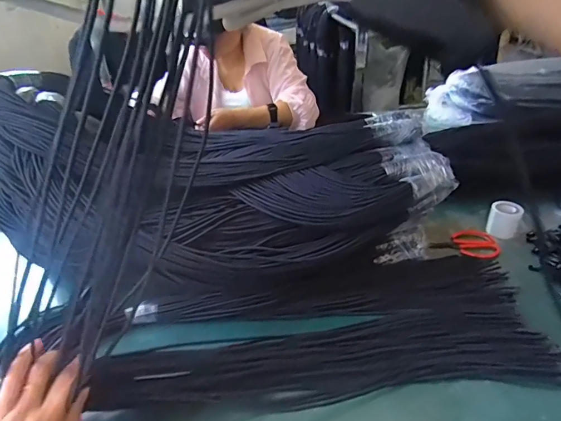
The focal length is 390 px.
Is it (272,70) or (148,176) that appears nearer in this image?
(148,176)

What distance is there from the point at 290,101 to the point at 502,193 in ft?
2.012

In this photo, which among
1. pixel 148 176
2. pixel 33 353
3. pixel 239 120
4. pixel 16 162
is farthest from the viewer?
pixel 239 120

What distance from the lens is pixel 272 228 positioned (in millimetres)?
563

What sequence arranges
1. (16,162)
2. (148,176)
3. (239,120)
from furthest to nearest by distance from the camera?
1. (239,120)
2. (148,176)
3. (16,162)

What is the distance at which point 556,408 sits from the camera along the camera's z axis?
19.74 inches

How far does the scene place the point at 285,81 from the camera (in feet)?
3.919

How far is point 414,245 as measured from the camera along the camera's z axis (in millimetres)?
670

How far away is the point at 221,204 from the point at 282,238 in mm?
108

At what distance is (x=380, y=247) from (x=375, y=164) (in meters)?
0.143

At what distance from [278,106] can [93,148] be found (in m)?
0.690

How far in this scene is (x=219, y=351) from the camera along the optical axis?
505 mm

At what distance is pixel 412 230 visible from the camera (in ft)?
2.194

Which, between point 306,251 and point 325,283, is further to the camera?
point 325,283

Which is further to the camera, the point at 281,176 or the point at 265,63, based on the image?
the point at 265,63

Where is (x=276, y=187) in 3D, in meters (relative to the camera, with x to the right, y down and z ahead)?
(-0.007, -0.035, 0.585)

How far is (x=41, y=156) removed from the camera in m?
0.557

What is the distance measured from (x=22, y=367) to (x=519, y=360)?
58.2cm

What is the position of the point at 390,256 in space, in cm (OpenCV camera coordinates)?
(18.8, 7.8, 67.3)

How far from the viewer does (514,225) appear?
2.436ft

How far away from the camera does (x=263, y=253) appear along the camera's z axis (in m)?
0.554

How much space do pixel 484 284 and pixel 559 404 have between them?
192mm

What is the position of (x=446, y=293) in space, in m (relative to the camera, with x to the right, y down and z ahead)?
(0.259, 0.130, 0.624)
